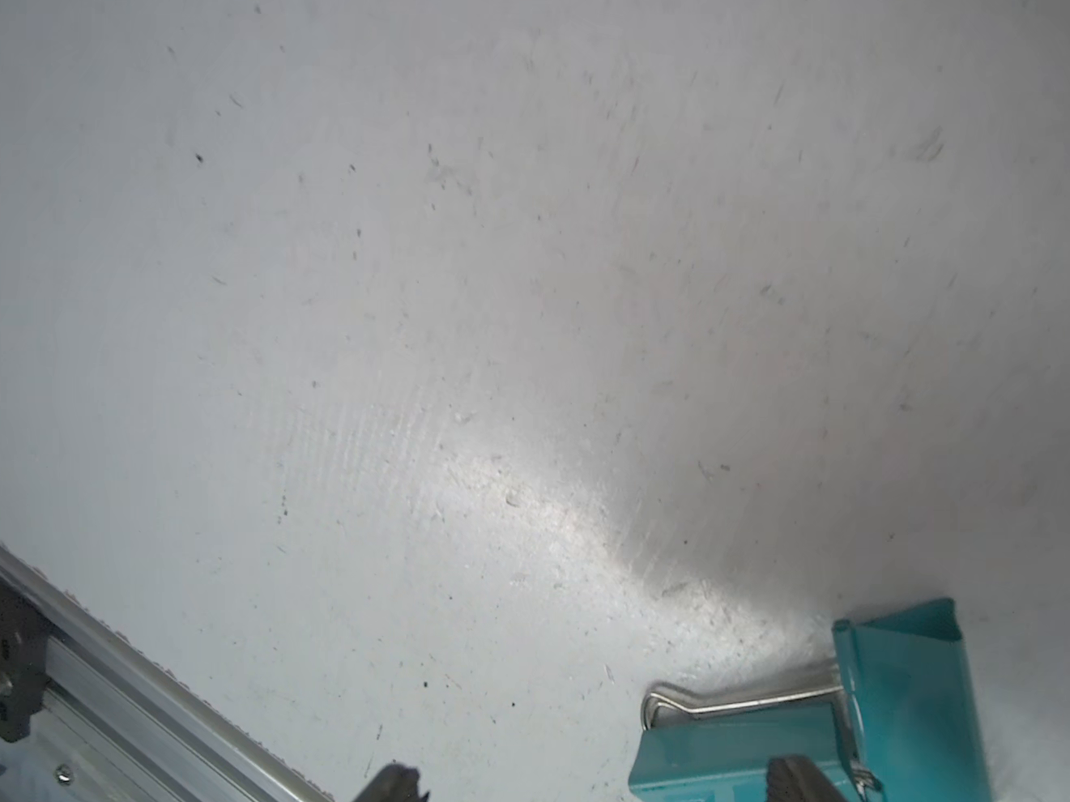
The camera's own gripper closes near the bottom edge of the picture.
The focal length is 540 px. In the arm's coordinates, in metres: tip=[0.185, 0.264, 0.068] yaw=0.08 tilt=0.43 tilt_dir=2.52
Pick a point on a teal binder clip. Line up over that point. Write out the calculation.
Teal binder clip: at (884, 719)
Where the gripper would land: (625, 629)
Error right in the image: about 0.058 m
Error up in the image: about -0.004 m
Image right, in the arm's axes = (cos(yaw), sin(yaw)) = (cos(0.08), sin(0.08)) = (0.997, 0.080)
Image up, in the arm's axes = (-sin(yaw), cos(yaw)) = (-0.080, 0.997)
Move = error right * image right + error up * image up = 0.058 * (0.997, 0.080) + (-0.004) * (-0.080, 0.997) = (0.058, 0.001) m
New position = tip + move = (0.185, 0.264) + (0.058, 0.001) = (0.243, 0.265) m
Distance to move = sqrt(0.058^2 + 0.001^2) = 0.058 m
Lined up already (within 0.02 m)? 0.058 >= 0.02, so no
